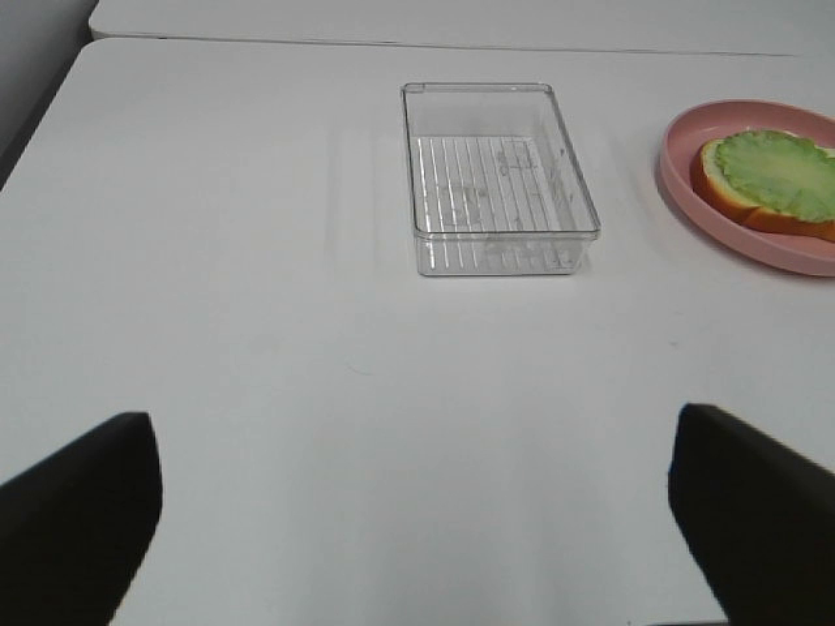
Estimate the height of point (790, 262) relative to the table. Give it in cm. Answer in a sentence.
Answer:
Point (790, 262) is 2.1 cm above the table.
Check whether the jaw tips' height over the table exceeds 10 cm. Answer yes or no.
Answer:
yes
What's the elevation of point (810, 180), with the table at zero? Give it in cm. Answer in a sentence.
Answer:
Relative to the table, the height of point (810, 180) is 3.3 cm.
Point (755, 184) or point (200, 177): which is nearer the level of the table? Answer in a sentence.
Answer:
Of point (755, 184) and point (200, 177), point (200, 177) is lower.
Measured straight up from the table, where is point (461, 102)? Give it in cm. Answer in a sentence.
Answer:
Measured up from the table, point (461, 102) is at 3.1 cm.
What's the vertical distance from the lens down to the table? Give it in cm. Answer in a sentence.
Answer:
The camera is 35.0 cm above the table.
